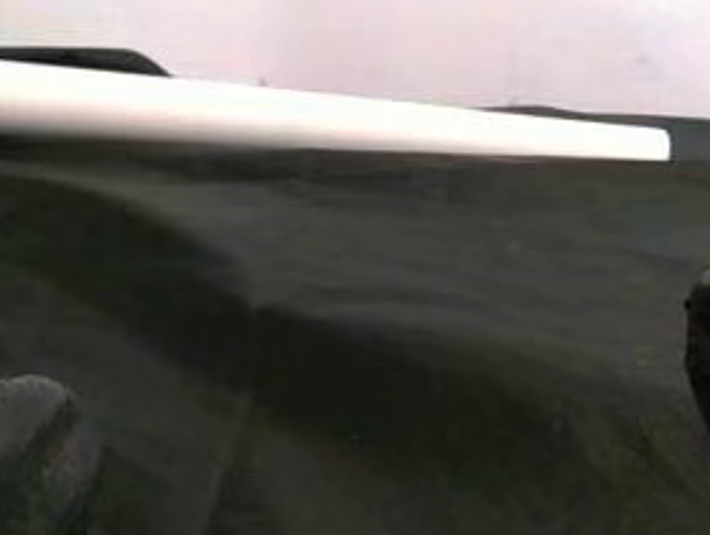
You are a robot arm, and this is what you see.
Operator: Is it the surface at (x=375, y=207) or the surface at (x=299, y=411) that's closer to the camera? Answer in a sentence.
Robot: The surface at (x=299, y=411) is in front.
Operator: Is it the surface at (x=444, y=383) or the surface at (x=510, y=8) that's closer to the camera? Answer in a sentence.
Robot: The surface at (x=444, y=383) is in front.
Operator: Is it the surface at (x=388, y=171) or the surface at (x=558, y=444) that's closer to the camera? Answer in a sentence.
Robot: The surface at (x=558, y=444) is in front.
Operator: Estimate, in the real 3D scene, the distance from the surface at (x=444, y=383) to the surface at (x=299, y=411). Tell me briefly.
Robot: 4.7 centimetres
